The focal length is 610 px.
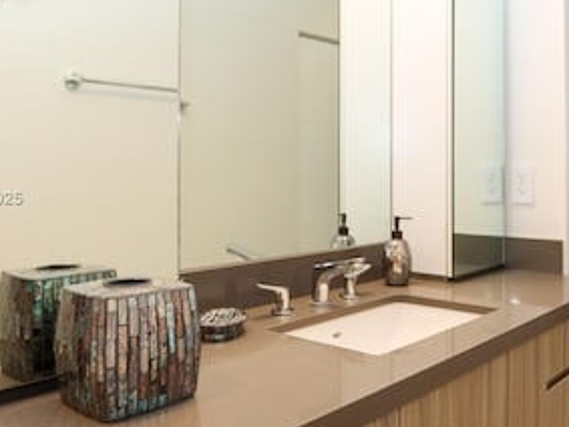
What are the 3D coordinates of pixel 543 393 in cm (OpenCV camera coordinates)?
(56, 39, 123)

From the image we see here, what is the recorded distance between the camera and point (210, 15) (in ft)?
5.02

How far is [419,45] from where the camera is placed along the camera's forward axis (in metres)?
1.79

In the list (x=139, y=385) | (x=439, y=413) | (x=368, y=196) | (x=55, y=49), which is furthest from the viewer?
(x=368, y=196)

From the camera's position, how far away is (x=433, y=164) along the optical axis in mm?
1769

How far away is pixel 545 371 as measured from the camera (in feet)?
4.07

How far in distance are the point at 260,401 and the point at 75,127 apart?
2.06 ft

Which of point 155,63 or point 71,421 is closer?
point 71,421

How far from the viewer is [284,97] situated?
169cm

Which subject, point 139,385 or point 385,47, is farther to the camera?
point 385,47

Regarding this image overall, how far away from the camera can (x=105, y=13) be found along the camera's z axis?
123 centimetres

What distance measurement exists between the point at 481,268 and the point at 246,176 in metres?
0.75

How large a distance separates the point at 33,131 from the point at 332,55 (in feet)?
3.03

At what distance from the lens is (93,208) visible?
1.18 metres

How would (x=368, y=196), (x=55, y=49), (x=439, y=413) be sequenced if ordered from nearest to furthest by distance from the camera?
1. (x=439, y=413)
2. (x=55, y=49)
3. (x=368, y=196)

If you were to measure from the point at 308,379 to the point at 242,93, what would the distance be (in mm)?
893

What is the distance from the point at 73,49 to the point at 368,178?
0.93m

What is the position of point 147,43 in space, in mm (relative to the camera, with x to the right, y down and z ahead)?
(-262, -344, 1296)

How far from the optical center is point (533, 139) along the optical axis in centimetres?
175

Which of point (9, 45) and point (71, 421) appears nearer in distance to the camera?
point (71, 421)

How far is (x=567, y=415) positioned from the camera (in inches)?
52.6

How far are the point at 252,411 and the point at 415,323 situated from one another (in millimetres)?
776

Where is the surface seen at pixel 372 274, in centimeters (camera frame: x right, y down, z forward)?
(27, 18, 177)
